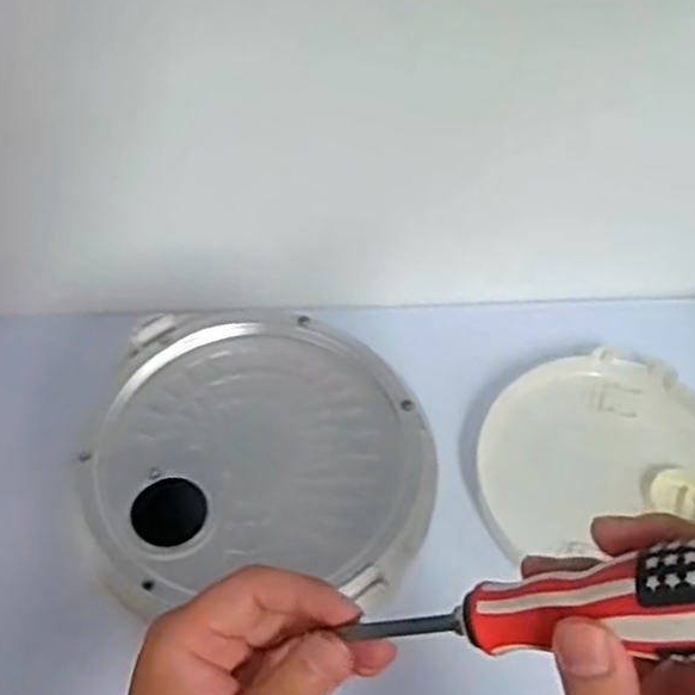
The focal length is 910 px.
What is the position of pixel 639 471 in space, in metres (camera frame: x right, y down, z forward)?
(0.229, 0.098, 0.709)

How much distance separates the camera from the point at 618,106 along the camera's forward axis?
79.8cm

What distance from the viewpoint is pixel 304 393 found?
529 mm

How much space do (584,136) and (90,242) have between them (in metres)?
0.46

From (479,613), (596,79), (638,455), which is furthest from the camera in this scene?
(596,79)

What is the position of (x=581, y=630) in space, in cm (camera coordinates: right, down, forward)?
(7.3, 8.8, 28.2)

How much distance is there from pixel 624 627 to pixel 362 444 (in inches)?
9.52

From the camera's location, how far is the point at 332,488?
1.617 ft

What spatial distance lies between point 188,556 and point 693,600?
0.912 ft

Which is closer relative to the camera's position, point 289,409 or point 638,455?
point 289,409

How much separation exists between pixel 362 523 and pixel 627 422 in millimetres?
344

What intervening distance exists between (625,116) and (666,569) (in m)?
0.61

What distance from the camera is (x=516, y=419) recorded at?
734 millimetres

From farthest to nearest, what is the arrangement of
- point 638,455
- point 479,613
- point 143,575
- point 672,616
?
point 638,455, point 143,575, point 479,613, point 672,616

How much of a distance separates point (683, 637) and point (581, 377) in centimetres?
49.1

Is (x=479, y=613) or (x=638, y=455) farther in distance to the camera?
(x=638, y=455)

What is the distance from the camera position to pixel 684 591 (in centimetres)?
26.7

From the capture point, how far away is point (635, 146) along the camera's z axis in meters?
0.81

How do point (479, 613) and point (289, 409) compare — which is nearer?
point (479, 613)

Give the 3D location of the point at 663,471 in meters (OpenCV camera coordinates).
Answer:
(0.245, 0.096, 0.701)

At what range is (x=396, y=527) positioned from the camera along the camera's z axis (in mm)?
473

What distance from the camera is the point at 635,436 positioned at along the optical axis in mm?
728

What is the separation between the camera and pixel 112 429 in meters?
0.51
